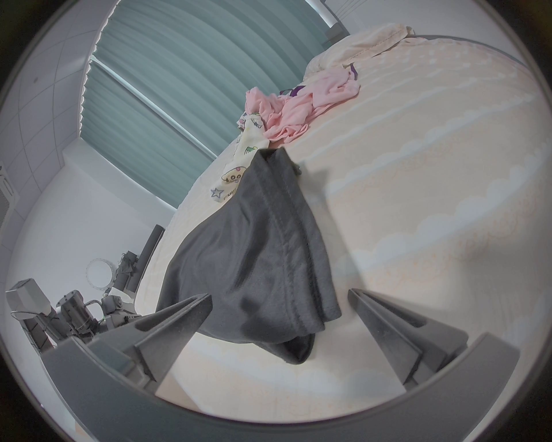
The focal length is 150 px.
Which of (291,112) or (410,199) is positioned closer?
(410,199)

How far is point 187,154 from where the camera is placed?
168.2 cm

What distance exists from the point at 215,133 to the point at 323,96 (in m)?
1.643

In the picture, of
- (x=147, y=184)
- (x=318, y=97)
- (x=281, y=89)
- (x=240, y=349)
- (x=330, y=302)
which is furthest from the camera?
(x=147, y=184)

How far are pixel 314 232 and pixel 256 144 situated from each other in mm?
284

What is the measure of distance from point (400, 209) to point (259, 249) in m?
0.108

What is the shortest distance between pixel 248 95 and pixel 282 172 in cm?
32.4

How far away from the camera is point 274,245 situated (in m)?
0.111

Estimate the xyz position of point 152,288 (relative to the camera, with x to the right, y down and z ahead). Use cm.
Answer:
(-53.6, 29.2, 50.2)

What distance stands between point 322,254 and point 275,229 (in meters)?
0.039

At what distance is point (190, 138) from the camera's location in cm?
149.7

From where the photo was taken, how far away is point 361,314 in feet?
0.220

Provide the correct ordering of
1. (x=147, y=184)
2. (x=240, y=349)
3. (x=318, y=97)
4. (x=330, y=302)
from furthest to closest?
(x=147, y=184) > (x=318, y=97) > (x=240, y=349) > (x=330, y=302)

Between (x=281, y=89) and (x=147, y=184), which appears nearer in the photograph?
(x=281, y=89)

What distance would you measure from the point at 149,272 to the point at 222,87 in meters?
1.680

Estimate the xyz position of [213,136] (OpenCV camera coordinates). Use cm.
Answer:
(-72.2, -98.0, 150.5)

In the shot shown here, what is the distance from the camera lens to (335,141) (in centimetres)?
17.7

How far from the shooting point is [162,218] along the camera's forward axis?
2273mm

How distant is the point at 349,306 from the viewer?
78mm

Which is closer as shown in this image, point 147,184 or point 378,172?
point 378,172

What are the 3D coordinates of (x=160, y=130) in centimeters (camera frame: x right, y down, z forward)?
(-141.4, -112.2, 137.0)

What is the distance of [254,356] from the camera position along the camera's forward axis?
9.4cm

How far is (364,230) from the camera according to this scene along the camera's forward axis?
0.318 feet
